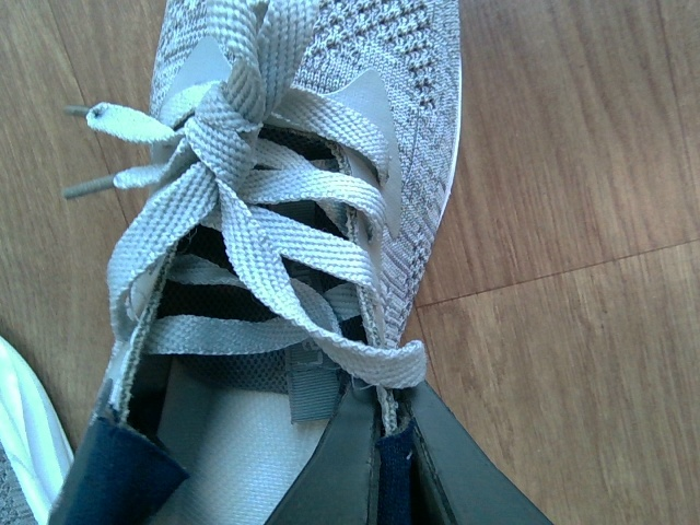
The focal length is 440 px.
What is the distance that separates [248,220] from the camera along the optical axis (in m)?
0.075

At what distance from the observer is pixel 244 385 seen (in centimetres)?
12.4

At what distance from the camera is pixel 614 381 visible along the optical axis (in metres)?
0.169

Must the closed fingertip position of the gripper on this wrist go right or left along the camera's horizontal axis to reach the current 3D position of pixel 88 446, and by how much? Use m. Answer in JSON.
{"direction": "left", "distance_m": 0.054}

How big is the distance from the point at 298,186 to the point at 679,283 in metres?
0.155

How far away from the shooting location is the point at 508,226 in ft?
0.539

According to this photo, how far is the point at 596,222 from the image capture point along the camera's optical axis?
16.1cm

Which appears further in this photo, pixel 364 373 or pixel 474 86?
pixel 474 86

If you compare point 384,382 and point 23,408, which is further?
point 23,408

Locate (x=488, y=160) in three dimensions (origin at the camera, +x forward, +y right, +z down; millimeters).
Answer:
(161, 51, -40)

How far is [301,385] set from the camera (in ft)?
0.410

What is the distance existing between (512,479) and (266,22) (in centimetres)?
18.7

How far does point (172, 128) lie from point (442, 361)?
0.133 metres

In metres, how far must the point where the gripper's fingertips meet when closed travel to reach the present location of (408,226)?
0.040

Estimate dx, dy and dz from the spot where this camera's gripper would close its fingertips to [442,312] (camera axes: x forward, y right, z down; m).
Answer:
(0.071, 0.028, -0.005)

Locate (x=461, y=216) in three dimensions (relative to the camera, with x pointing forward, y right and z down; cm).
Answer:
(16.5, 4.2, -2.0)

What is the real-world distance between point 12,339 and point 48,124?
0.321 feet

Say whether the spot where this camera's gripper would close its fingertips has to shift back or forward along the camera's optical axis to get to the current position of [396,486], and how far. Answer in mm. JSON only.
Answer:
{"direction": "back", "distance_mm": 31}

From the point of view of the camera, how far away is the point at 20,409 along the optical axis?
184 millimetres

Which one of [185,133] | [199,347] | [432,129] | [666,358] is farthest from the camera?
[666,358]

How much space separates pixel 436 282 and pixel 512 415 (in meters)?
0.063

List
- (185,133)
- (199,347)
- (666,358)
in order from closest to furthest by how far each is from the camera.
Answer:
(185,133)
(199,347)
(666,358)

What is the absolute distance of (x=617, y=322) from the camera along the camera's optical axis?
0.165m

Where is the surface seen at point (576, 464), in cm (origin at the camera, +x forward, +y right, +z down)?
(17.6, 9.2, 8.0)

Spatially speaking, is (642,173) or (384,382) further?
(642,173)

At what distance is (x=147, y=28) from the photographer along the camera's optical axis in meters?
0.171

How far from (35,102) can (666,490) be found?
0.302 metres
